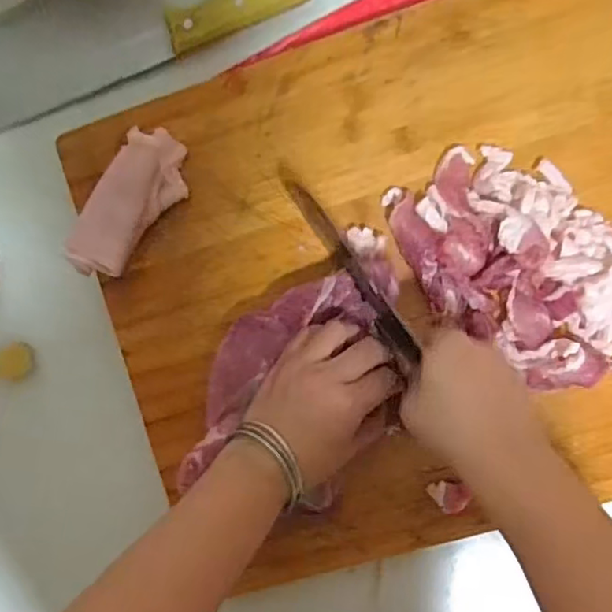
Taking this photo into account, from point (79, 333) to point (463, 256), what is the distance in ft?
0.99

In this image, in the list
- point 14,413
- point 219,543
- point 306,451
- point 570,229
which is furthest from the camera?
point 14,413

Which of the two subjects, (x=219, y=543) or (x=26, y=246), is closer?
(x=219, y=543)

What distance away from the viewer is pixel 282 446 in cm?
38.4

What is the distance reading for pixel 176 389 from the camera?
47.3 cm

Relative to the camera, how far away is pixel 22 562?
0.49 m

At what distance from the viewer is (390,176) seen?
1.513 feet

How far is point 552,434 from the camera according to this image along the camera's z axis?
0.45 meters

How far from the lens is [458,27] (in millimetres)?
461

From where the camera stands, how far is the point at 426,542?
1.474 feet

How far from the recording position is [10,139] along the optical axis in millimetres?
517

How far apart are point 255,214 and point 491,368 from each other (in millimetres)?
205

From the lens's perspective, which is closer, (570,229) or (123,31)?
(570,229)

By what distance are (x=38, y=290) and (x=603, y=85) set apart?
0.44 metres

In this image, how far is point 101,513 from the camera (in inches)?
20.30

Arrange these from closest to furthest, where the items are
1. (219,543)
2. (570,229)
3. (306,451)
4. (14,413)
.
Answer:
(219,543), (306,451), (570,229), (14,413)

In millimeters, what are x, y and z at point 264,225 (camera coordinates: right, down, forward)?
(-31, -56, 467)

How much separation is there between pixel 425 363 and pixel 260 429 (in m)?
0.11

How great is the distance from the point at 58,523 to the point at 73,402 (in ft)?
0.34

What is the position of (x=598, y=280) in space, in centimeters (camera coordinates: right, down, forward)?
(18.9, -1.4, 42.2)

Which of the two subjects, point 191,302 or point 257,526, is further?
point 191,302

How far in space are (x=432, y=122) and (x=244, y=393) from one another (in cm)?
22.7

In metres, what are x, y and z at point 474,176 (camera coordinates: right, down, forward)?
(0.115, -0.086, 0.456)
